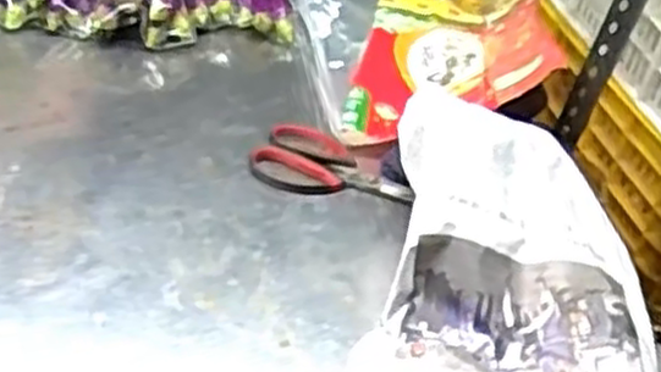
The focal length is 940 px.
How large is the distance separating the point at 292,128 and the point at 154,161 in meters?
0.14

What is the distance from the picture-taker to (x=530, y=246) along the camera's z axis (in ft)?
2.50

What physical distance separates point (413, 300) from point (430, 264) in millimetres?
31

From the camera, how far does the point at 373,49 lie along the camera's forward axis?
1.09 meters

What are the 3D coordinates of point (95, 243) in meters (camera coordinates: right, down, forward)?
(-0.201, 0.049, 0.793)

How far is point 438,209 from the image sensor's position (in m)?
0.74

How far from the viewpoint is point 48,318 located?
72.7 centimetres

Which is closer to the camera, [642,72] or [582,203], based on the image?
[582,203]

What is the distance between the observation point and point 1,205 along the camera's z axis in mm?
813

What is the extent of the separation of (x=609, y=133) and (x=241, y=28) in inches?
18.72

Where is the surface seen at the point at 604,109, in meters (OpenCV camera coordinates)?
(0.339, -0.096, 1.181)

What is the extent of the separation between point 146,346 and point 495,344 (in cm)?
26.6

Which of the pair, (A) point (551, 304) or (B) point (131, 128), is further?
(B) point (131, 128)

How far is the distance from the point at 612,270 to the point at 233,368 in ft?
1.01

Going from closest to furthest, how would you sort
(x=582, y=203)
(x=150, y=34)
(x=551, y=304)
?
(x=551, y=304)
(x=582, y=203)
(x=150, y=34)

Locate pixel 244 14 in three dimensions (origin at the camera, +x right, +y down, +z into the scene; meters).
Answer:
(-0.102, -0.204, 1.104)

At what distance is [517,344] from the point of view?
715 mm

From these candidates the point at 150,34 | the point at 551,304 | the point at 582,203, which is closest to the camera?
the point at 551,304

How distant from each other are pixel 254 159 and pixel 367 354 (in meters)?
0.28

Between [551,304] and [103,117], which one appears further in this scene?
[103,117]

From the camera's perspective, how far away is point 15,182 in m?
0.84

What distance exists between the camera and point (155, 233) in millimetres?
822

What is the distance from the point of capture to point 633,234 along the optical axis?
114.2 cm
